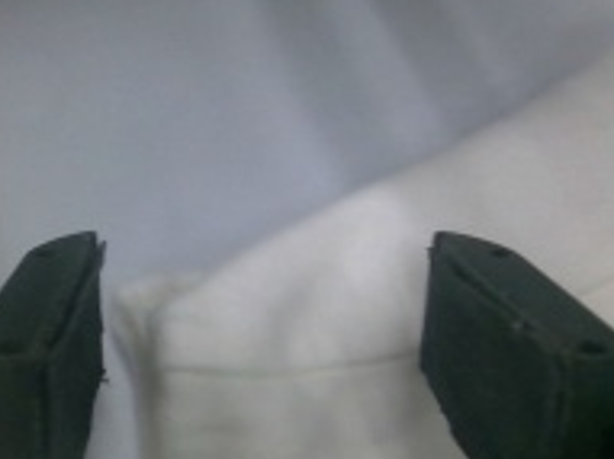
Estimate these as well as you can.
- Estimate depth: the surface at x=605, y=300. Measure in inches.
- 4.7 in
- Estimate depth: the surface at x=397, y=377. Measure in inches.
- 4.5 in
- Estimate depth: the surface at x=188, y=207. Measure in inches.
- 5.2 in
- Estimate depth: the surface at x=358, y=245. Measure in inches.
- 4.9 in
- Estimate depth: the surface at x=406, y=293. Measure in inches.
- 4.8 in
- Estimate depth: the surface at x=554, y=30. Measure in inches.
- 5.9 in
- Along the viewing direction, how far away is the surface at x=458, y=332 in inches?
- 3.4 in
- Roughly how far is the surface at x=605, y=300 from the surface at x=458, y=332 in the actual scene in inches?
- 1.7 in
